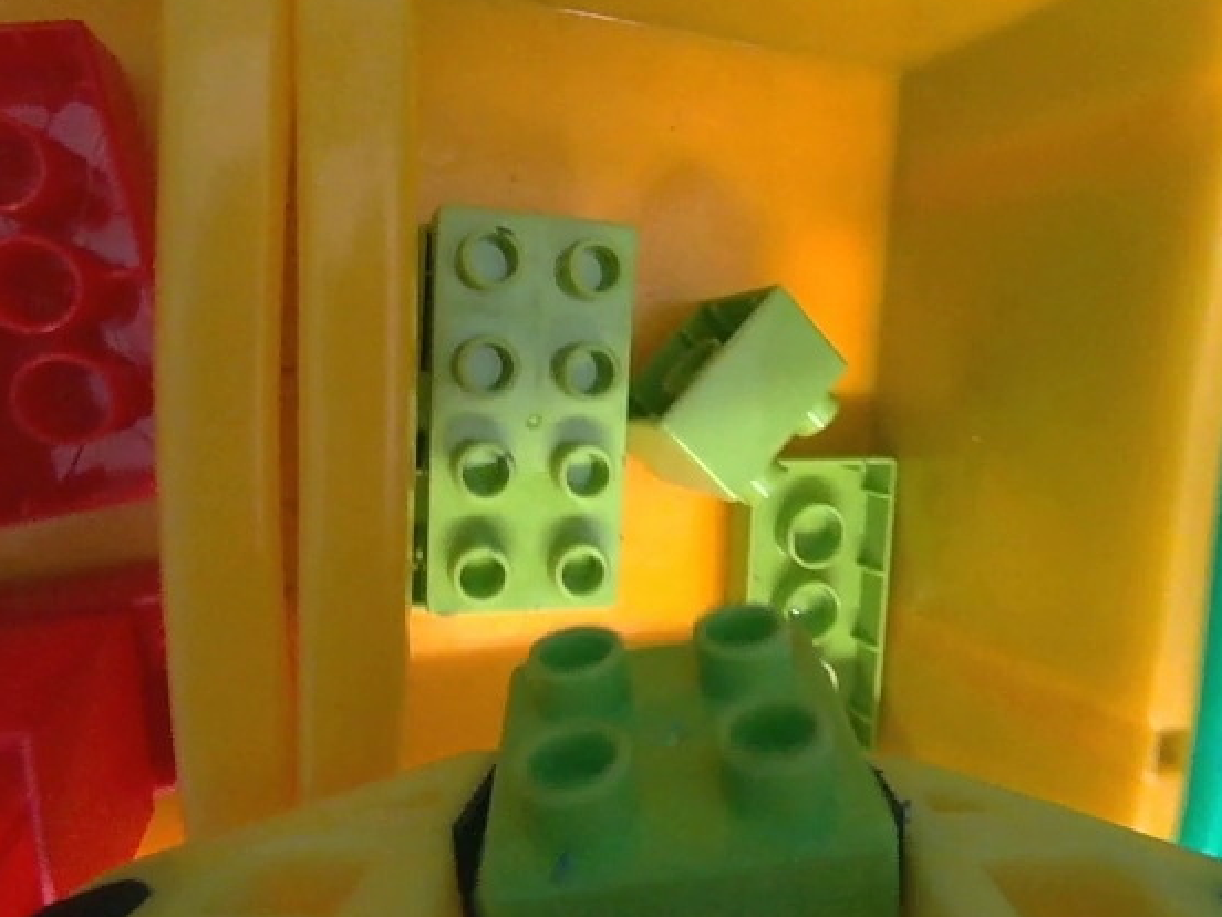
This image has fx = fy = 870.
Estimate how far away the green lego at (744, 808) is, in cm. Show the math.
True size ≈ 3.3 cm
Endpoints: (490, 808), (888, 808)
Size in pixels = 888 − 490 = 398 px
Distance = focal length × true size / size in pixels = 870 × 3.3 / 398 = 7.2 cm
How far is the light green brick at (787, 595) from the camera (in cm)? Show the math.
True size ≈ 3.3 cm
Endpoints: (732, 591), (887, 603)
Size in pixels = √((887 − 732)² + (603 − 591)²) = 155 px
Distance = focal length × true size / size in pixels = 870 × 3.3 / 155 = 18.5 cm
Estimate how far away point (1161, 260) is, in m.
0.120
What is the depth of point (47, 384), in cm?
11.9
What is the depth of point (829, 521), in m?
0.175
